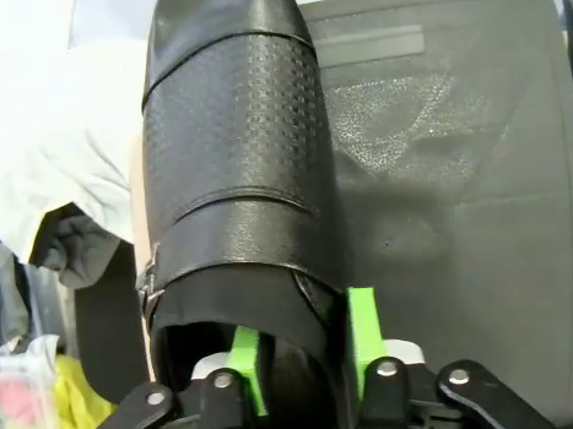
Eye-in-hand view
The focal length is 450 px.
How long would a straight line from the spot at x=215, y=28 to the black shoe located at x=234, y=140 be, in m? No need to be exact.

0.05 m

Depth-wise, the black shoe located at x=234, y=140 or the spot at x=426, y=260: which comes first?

the black shoe located at x=234, y=140

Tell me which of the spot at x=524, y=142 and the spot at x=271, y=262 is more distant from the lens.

the spot at x=524, y=142

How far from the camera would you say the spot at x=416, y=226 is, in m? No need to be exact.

0.21 m

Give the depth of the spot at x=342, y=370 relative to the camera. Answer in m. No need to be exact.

0.13 m

